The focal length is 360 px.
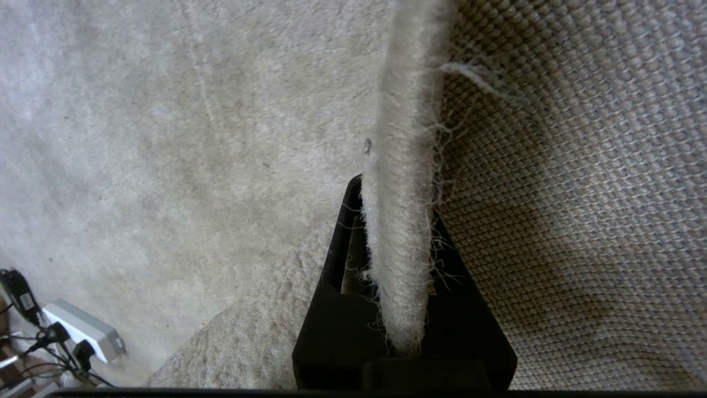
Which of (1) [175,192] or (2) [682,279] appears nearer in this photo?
(2) [682,279]

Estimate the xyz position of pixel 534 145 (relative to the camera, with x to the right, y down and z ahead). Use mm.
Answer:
(76, -24, 150)

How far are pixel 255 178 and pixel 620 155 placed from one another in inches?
9.33

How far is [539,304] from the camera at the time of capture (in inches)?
6.71

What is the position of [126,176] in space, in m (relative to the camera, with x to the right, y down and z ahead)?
(-0.250, -0.030, 0.394)

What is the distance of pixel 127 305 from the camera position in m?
0.56

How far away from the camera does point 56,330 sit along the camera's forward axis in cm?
70.6

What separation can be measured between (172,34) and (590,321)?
0.32m

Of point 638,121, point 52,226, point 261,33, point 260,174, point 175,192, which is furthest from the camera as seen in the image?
point 52,226

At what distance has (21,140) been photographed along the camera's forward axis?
1.675 ft

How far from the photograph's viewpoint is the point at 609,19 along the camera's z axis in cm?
12.6

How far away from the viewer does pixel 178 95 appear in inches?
11.63

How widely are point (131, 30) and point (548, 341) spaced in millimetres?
366

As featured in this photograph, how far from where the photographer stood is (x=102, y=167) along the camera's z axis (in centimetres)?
41.6

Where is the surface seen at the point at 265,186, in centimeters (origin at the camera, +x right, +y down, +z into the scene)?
(-7.0, -1.4, 28.6)

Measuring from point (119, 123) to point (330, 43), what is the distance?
0.881 ft

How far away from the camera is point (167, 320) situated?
50.8 cm

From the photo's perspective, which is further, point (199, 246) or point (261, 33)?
point (199, 246)

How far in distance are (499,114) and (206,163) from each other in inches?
9.82

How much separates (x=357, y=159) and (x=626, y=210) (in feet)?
0.47

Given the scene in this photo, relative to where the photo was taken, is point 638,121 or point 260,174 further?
point 260,174

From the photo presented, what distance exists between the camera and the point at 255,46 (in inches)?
9.30

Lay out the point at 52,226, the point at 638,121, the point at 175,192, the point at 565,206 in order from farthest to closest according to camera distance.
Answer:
the point at 52,226, the point at 175,192, the point at 565,206, the point at 638,121
